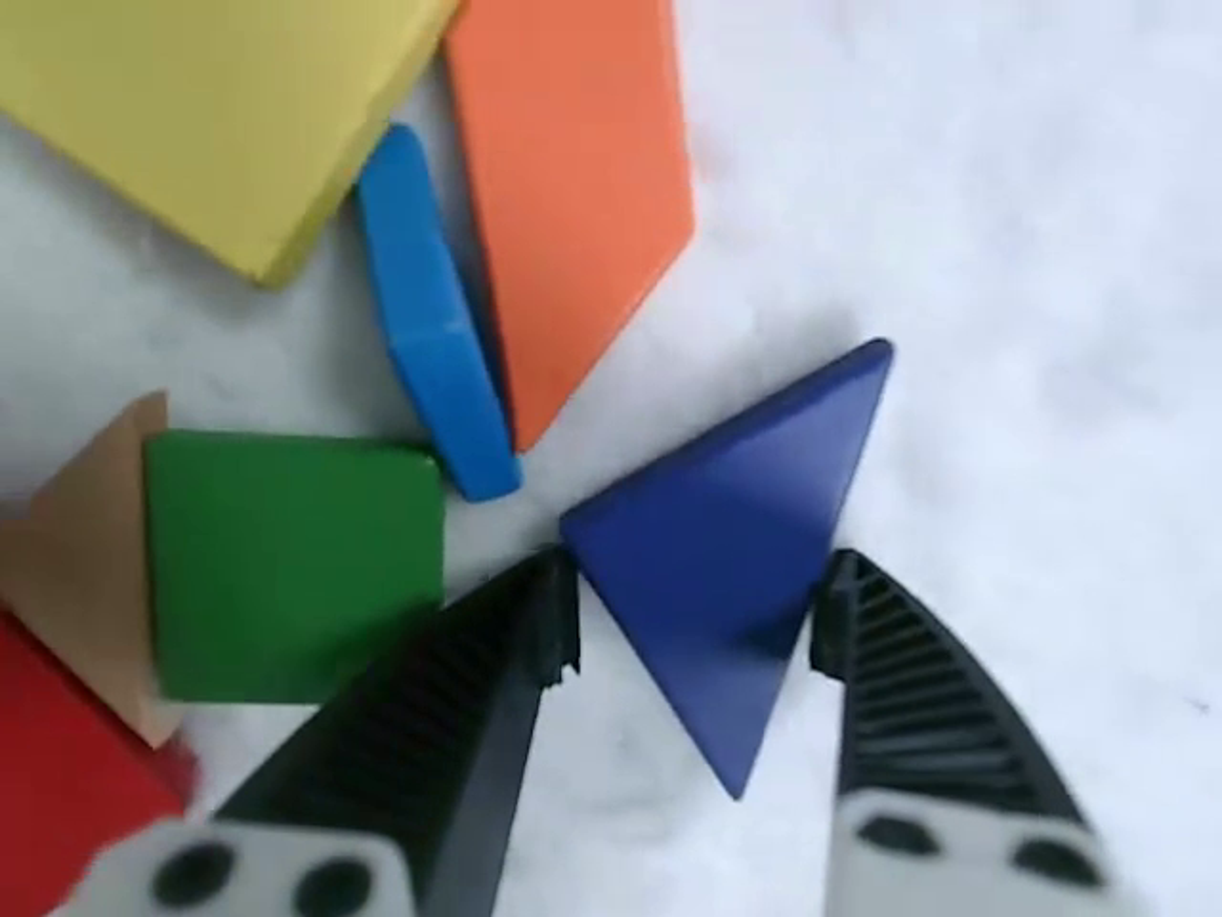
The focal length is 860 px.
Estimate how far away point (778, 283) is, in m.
0.11
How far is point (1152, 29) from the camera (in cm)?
10.1
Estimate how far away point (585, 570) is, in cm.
11.3
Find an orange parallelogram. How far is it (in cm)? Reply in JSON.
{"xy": [566, 86], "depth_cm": 9.9}
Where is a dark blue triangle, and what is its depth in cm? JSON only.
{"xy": [707, 549], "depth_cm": 11.2}
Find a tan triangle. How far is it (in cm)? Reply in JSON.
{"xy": [73, 572], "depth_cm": 11.1}
